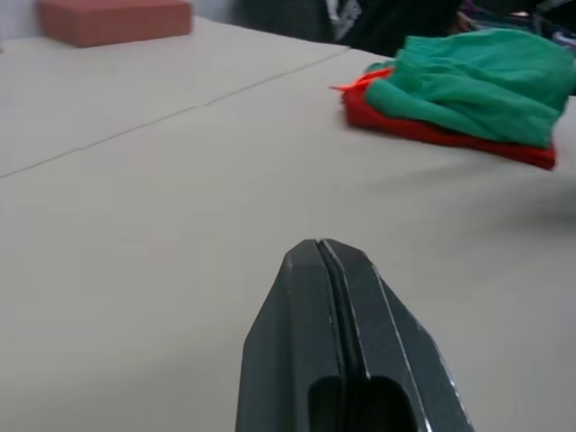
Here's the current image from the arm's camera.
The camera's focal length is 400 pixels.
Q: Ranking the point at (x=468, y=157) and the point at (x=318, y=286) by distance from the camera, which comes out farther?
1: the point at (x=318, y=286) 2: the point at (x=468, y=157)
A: 2
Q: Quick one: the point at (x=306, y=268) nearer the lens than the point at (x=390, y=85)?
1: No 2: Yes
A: 2
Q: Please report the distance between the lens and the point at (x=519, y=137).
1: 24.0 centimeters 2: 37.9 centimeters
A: 2
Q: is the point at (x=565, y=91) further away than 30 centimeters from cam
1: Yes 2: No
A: 1
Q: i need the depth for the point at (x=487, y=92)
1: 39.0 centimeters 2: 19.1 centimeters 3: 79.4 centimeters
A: 1
